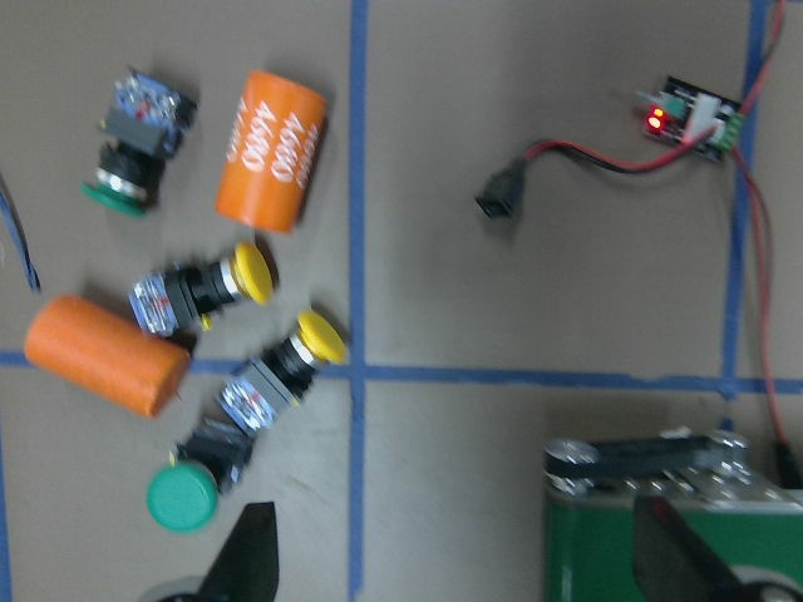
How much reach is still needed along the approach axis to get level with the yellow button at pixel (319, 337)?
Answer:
0.184 m
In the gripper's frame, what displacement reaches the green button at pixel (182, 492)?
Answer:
left by 0.131 m, down by 0.059 m, forward by 0.141 m
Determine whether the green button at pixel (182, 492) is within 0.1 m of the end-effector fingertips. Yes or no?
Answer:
no
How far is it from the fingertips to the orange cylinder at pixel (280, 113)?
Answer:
0.234 m
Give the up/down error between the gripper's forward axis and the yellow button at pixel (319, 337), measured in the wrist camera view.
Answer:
up by 0.016 m
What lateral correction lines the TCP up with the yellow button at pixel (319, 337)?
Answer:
left by 0.064 m
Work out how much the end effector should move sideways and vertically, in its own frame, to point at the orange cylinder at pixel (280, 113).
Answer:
left by 0.081 m, up by 0.141 m
